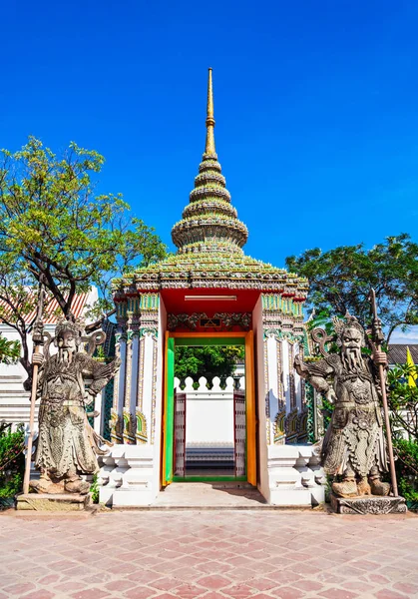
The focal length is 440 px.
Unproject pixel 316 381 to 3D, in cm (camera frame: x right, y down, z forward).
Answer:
(191, 146, 779)

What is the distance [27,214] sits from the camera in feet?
38.4

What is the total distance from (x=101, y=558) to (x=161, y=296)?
5.15m

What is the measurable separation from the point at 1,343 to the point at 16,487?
3206 millimetres

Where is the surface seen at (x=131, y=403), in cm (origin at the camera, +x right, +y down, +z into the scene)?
(-155, 208, 877)

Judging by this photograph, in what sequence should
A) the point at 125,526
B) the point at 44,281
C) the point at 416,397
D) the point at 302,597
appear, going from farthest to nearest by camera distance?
the point at 44,281 → the point at 416,397 → the point at 125,526 → the point at 302,597

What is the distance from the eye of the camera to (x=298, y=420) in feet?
29.0

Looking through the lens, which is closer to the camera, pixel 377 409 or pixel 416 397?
pixel 377 409

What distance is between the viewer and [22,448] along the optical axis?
7996mm

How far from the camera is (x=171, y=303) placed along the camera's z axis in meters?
9.92

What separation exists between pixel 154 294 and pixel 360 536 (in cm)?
556

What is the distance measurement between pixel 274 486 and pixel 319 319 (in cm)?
514

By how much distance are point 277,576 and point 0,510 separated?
204 inches

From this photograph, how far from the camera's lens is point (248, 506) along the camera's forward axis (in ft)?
25.3

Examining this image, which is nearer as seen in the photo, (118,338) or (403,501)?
(403,501)

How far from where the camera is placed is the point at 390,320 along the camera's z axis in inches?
871

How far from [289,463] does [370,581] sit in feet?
12.5

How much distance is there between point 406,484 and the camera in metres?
7.52

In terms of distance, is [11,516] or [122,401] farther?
[122,401]

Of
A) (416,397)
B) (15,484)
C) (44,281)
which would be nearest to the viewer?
(15,484)

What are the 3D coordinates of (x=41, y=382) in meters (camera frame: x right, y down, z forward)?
(-3.01, 1.50, 7.89)

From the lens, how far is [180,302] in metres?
9.77

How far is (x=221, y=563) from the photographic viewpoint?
486cm
